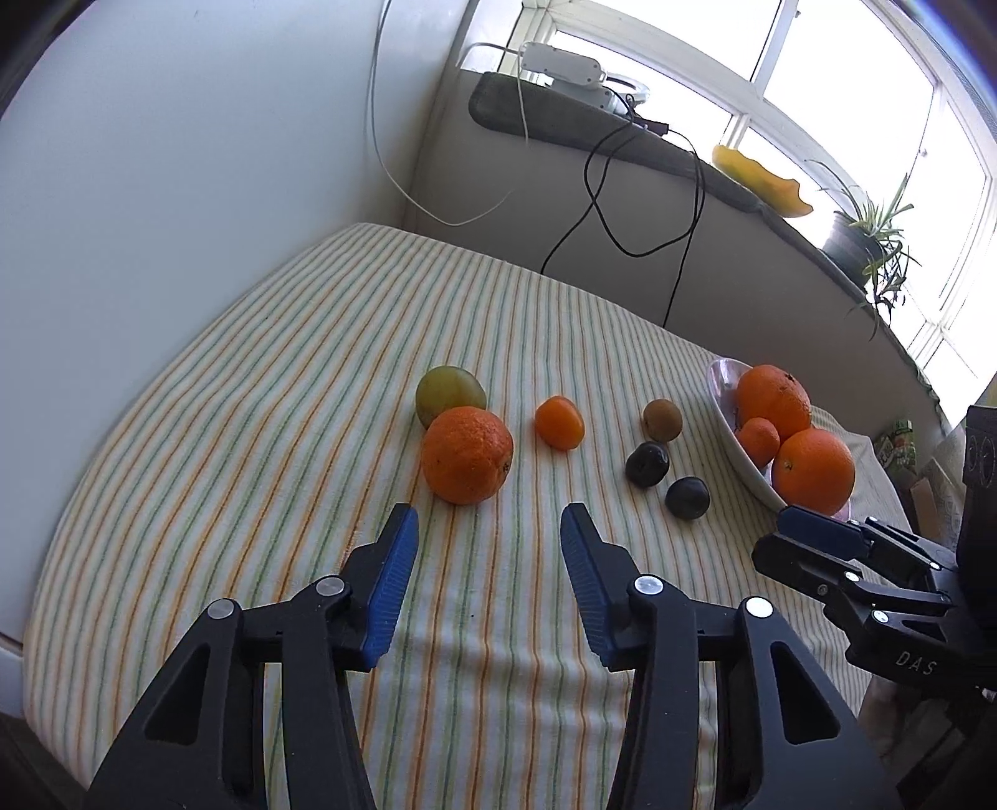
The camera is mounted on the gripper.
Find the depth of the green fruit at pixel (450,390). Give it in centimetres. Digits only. 16.6
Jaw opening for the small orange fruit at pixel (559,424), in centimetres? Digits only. 2.5
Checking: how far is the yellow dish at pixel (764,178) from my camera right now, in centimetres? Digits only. 36.4
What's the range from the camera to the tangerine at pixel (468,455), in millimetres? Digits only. 135
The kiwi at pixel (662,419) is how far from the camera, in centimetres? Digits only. 21.4
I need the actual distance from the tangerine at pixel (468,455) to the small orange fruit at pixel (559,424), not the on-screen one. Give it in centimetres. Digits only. 7.0
